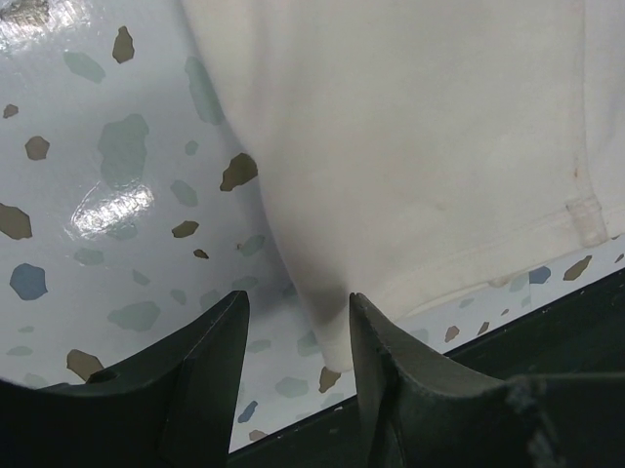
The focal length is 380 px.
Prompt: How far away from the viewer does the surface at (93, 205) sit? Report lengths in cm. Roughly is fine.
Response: 13

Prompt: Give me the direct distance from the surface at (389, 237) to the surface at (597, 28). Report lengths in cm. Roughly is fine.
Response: 12

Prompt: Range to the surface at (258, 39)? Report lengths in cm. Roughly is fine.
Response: 13

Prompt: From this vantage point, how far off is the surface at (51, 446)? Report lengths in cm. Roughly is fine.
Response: 4

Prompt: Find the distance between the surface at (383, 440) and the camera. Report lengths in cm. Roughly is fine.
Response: 8

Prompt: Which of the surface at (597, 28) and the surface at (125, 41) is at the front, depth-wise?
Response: surface at (125, 41)

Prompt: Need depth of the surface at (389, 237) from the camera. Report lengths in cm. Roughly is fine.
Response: 17

